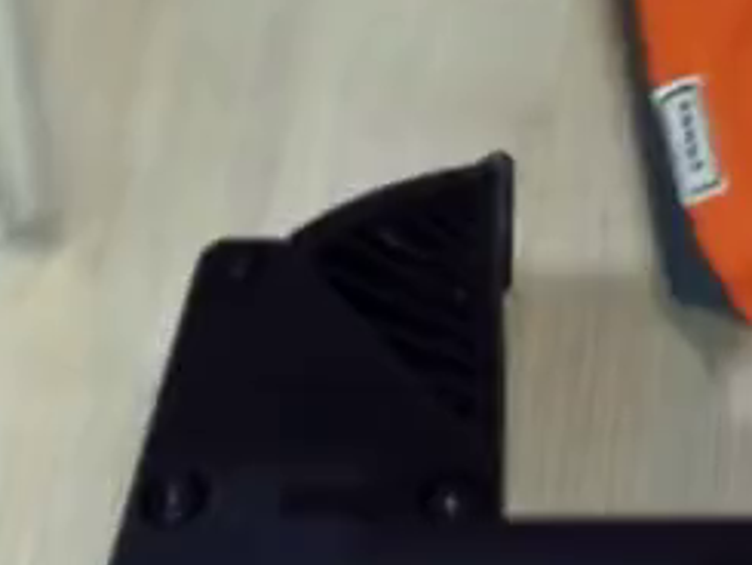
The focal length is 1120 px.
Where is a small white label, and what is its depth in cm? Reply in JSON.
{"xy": [679, 96], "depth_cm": 34.9}
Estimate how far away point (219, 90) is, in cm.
39.8
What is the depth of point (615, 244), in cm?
38.6
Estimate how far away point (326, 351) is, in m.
0.13
